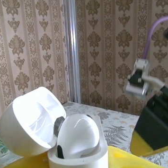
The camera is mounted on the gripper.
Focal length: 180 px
What is the true 3D distance from the point at (23, 84) to the white charging case seen at (79, 164), in mm? Just the number. -> 692
How far away from the viewer does the white charging case seen at (79, 164) sit, in mm? Just the number. -> 54
How much further from the camera does the point at (23, 84) appear to be than the point at (152, 164), in mm? Just the number. -> 636
quick check: the point at (89, 150) or the point at (79, 30) closer to cam? -> point at (89, 150)
Find the distance between the point at (46, 135) and the camera. Answer in mm. Just the number. -> 65
